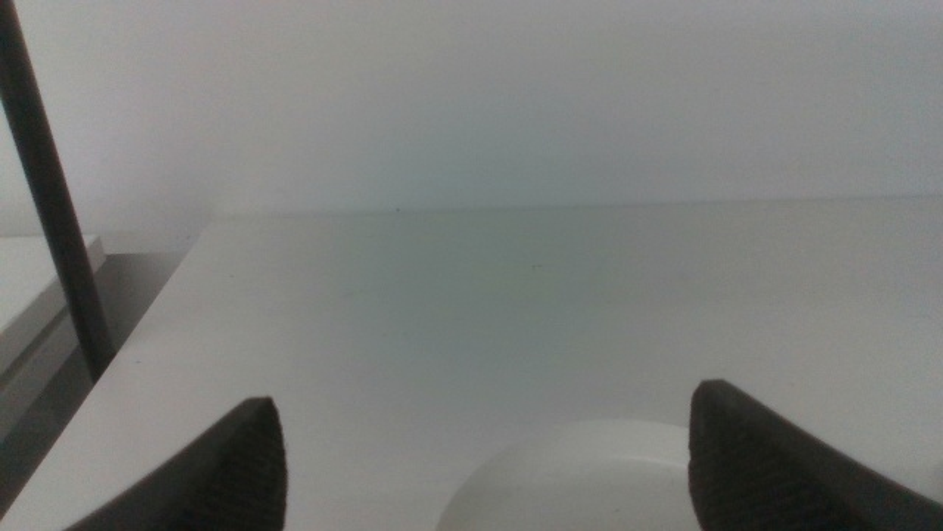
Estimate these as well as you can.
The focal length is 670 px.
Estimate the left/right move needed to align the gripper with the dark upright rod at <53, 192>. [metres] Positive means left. 0.263
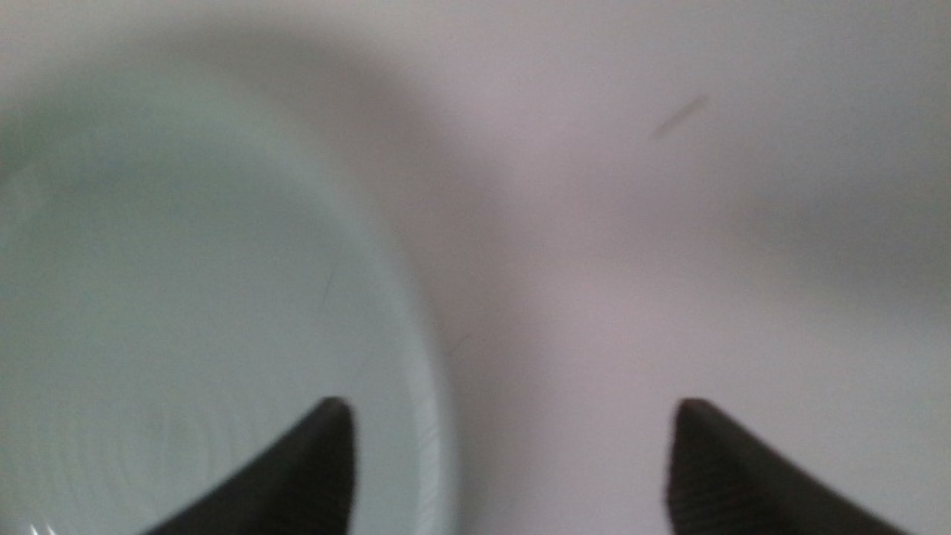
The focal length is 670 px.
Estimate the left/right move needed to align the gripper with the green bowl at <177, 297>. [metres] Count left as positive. 0.097
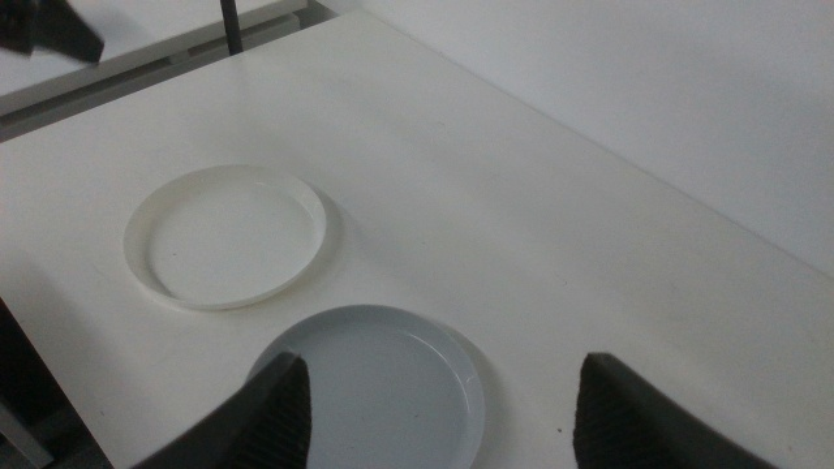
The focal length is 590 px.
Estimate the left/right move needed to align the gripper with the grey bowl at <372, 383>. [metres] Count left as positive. 0.045
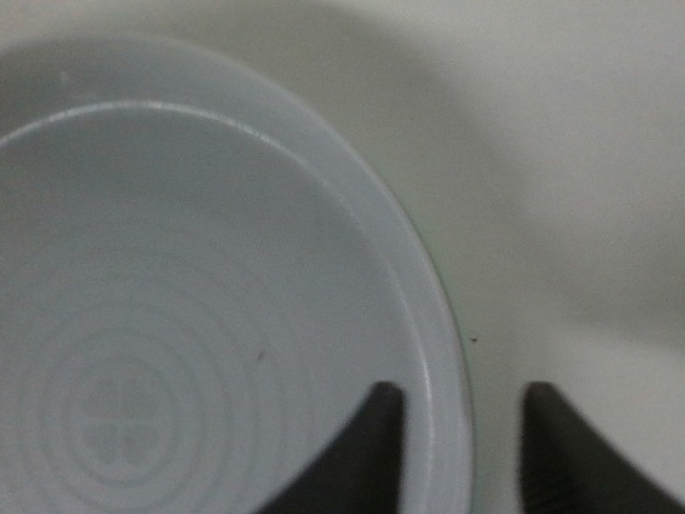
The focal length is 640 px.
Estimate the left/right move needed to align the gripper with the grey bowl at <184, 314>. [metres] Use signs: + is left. 0.077
